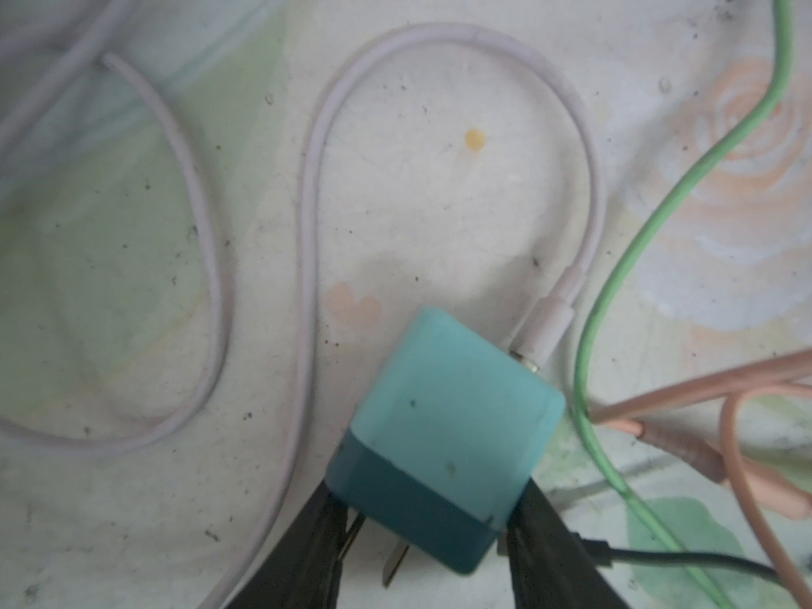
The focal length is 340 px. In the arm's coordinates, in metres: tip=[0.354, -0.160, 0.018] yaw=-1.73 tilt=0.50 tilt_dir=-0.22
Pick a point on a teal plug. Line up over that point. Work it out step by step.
Teal plug: pixel (459, 416)
Going straight down, the gripper lands at: (424, 490)
Error right in the picture ≈ 0.007 m
Error up in the picture ≈ 0.025 m
Picture right, in the arm's axes = (cos(yaw), sin(yaw)) = (cos(-1.73), sin(-1.73)) = (-0.159, -0.987)
Picture up, in the arm's axes = (-sin(yaw), cos(yaw)) = (0.987, -0.159)
Move = error right × picture right + error up × picture up = 0.007 × (-0.159, -0.987) + 0.025 × (0.987, -0.159) = (0.024, -0.011) m
Target = tip + move = (0.354, -0.160) + (0.024, -0.011) = (0.378, -0.171) m
Length of the move = √(0.024² + (-0.011)²) = 0.026 m
Already lined up (within 0.02 m)? 0.026 ≥ 0.02, so no
